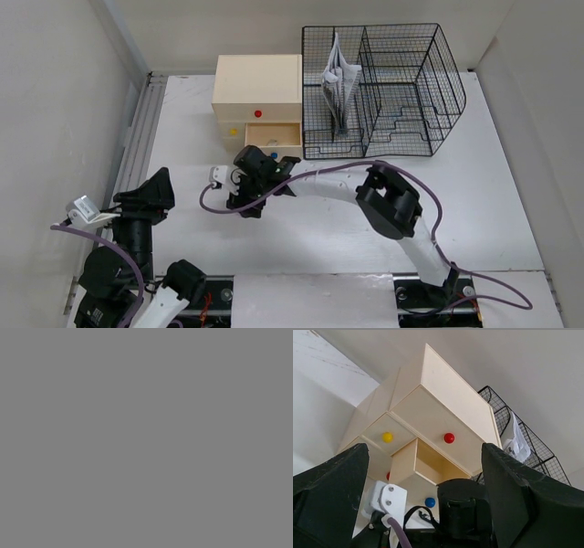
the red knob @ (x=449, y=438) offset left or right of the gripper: 0.04 m to the right
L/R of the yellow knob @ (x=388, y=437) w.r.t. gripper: left
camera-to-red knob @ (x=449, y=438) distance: 0.46 m
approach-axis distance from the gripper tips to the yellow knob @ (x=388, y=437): 0.19 m
